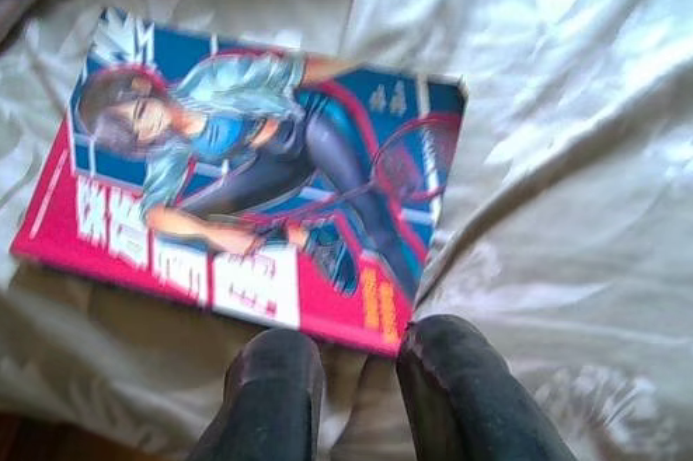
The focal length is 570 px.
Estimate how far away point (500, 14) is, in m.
0.29
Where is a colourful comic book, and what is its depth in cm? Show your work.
Position in the image: (261, 184)
Edge pixels: (62, 124), (435, 222)
Size in the image = √((435 - 62)² + (222 - 124)²) = 386 px
Physical size ≈ 19.7 cm
Depth = focal length × physical size / size in the image = 570 × 19.7 / 386 = 29.1 cm
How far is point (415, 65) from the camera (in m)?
0.29
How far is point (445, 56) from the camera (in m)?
0.29
